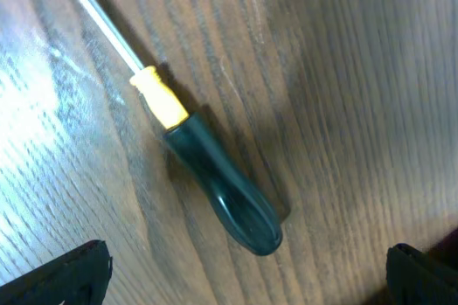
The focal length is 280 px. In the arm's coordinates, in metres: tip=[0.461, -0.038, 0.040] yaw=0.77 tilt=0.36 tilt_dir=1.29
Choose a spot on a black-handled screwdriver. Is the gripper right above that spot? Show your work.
Black-handled screwdriver: at (246, 213)
Going straight down, the gripper lands at: (224, 216)
Gap right in the picture ≈ 0.009 m
Gap up in the picture ≈ 0.001 m
Picture right, in the arm's axes = (cos(yaw), sin(yaw)) = (cos(0.77), sin(0.77)) = (0.718, 0.696)
Picture up, in the arm's axes = (-sin(yaw), cos(yaw)) = (-0.696, 0.718)
Move = gap right × picture right + gap up × picture up = 0.009 × (0.718, 0.696) + 0.001 × (-0.696, 0.718) = (0.006, 0.007) m
Goal = tip + move = (0.461, -0.038) + (0.006, 0.007) = (0.467, -0.031) m
Length of the move = √(0.006² + 0.007²) = 0.009 m
Lined up (within 0.02 m)? 0.009 < 0.02, so yes
